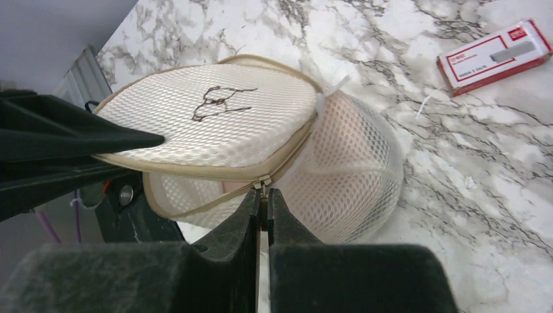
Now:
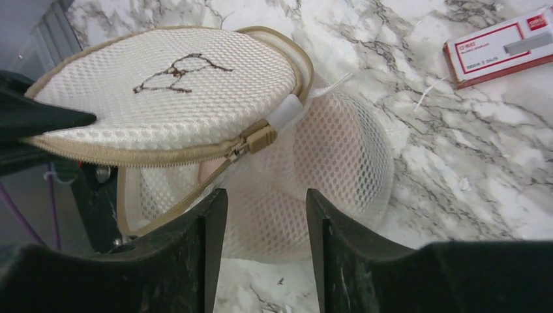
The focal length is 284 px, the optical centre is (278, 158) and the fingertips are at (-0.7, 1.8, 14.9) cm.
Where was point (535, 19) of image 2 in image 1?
[515, 31]
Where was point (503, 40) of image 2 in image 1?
[489, 50]
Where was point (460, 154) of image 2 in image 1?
[462, 154]
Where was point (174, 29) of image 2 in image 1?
[197, 63]
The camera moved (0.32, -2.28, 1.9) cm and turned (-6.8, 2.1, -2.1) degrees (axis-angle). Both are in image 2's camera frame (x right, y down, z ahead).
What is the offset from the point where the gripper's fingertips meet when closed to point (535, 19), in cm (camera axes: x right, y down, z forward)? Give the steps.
Same point in image 1: (515, 31)
Lens distortion: small
With the camera's turn undone = (515, 31) rotated by (6.8, -2.1, 2.1) degrees = (517, 2)
Shift in x = 517 − 535 = -18 px
Pixels from centre = 517 − 278 = 239 px
Depth = (focal length × move right − pixels from centre × move ahead) / shift = (284 × 0.32 − 239 × 1.9) / (-18) = (90.88 − 454.1) / (-18) = -363.22 / (-18) = 20.2 cm
Right of the camera ≈ 18.5 cm
Down from the camera ≈ -10.0 cm
Offset = (right, down, depth) − fingertips = (18.5, -10.0, 20.2) − (-0.7, 1.8, 14.9) = (19.2, -11.8, 5.3) cm
Would closing now pinch that exact spot? no
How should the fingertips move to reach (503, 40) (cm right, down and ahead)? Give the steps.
Same point in image 1: (489, 50)
Lens distortion: small
With the camera's turn undone = (489, 50) rotated by (6.8, -2.1, 2.1) degrees = (488, 21)
Shift in y = 21 − 40 = -19 px
Pixels from centre = 21 − 158 = -137 px
Depth = (focal length × move down − pixels from centre × move ahead) / shift = (284 × (-2.28) − (-137) × 1.9) / (-19) = (-647.52 − (-260.3)) / (-19) = -387.22 / (-19) = 20.4 cm
Right of the camera ≈ 16.4 cm
Down from the camera ≈ -8.6 cm
Offset = (right, down, depth) − fingertips = (16.4, -8.6, 20.4) − (-0.7, 1.8, 14.9) = (17.1, -10.4, 5.5) cm
Would closing now pinch that exact spot? no
